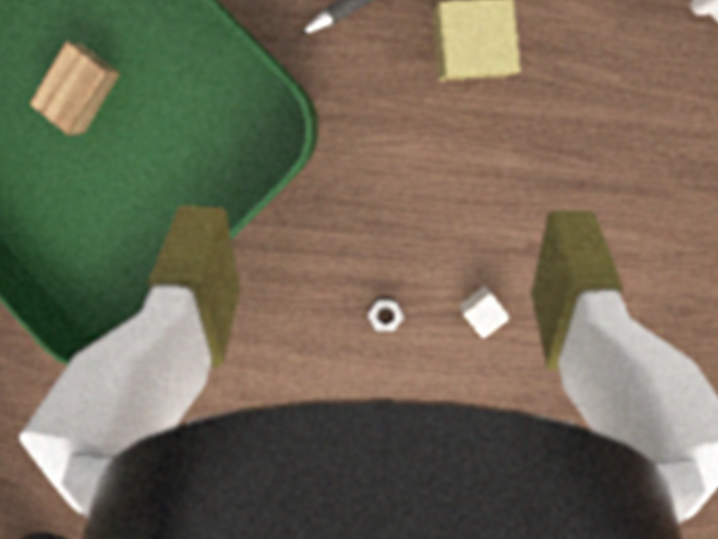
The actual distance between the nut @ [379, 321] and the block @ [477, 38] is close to 7.3 inches.
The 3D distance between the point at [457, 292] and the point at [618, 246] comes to 4.5 inches.
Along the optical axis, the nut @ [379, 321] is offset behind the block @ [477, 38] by 3.1 inches.
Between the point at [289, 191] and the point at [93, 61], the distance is 5.9 inches.
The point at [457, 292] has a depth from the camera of 16.2 inches.
